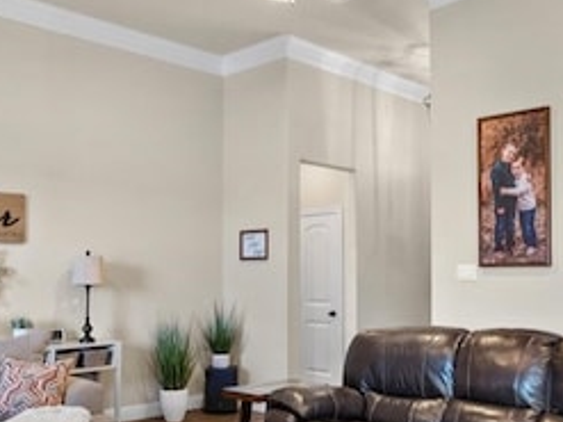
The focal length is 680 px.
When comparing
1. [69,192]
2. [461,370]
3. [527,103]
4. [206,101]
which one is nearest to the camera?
[461,370]

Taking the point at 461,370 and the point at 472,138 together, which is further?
the point at 472,138

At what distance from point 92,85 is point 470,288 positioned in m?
3.43

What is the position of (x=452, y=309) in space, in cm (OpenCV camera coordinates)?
(123, 71, 475)

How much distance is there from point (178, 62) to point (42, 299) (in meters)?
2.48

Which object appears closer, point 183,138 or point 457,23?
point 457,23

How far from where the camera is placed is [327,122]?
651 cm

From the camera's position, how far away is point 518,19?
15.1 feet

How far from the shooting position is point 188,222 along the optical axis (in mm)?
6283

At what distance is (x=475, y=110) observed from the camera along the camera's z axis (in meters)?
4.77

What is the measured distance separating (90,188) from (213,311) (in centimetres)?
162

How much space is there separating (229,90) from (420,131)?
7.66ft

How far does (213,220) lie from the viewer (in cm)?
650

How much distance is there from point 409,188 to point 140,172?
305cm

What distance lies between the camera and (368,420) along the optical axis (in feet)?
11.7

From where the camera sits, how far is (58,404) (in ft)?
12.3

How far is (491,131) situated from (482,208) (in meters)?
0.53

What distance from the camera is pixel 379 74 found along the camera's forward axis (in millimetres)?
7026

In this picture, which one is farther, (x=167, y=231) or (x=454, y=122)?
(x=167, y=231)

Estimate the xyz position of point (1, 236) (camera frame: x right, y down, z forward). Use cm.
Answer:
(-204, 20, 507)

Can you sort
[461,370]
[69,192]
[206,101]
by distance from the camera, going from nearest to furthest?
[461,370]
[69,192]
[206,101]

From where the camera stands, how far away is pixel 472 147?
4.76m

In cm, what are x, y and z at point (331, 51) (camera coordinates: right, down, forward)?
(48, -146, 644)
